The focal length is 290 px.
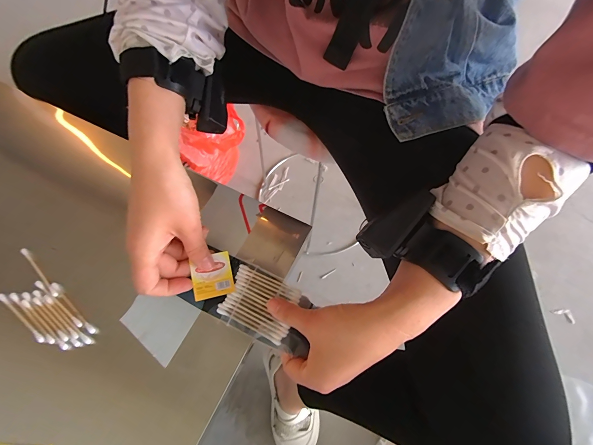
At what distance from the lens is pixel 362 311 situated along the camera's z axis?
0.735 ft

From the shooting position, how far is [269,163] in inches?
34.68

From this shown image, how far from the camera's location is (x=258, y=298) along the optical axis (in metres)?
0.290

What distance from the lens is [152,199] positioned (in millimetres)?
232

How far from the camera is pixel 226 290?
0.952 feet

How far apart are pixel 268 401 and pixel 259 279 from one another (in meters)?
0.508

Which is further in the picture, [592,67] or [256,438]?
[256,438]

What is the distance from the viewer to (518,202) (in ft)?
0.673

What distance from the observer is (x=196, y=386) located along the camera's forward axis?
0.857 ft

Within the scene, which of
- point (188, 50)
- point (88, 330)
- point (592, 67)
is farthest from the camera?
point (88, 330)

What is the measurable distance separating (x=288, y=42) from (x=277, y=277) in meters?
0.256

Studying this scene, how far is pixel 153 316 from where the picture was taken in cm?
28.5

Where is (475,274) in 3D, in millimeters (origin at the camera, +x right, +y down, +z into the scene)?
(125, 36, 199)

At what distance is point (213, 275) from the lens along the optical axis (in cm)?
29.0

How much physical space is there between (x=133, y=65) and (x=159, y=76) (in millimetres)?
26

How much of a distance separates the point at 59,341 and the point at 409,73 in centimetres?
42.7

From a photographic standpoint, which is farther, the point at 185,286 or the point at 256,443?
the point at 256,443

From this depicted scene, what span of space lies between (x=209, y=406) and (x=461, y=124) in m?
0.358

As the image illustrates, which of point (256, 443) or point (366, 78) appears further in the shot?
point (256, 443)

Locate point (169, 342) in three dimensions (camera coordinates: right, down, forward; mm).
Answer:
(-122, 116, 276)

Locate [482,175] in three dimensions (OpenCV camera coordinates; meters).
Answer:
(0.145, -0.037, 0.223)

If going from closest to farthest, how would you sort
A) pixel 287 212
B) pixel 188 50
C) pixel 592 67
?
pixel 592 67, pixel 188 50, pixel 287 212

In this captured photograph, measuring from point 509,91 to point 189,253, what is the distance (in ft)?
1.006
